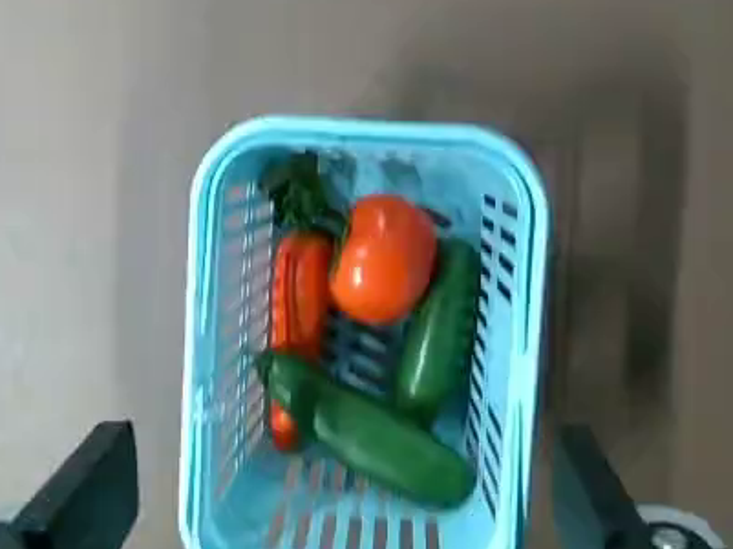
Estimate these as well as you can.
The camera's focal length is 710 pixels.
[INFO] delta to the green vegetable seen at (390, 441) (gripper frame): 0.3 in to the right; 6.1 in down; 11.9 in forward
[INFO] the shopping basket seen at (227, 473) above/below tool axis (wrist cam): 6.5 in down
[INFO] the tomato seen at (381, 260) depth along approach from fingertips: 12.1 in
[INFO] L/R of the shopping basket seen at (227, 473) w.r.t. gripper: left
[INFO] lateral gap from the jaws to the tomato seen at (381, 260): 0.1 in to the right
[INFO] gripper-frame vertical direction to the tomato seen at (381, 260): down
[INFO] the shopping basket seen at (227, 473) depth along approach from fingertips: 10.9 in
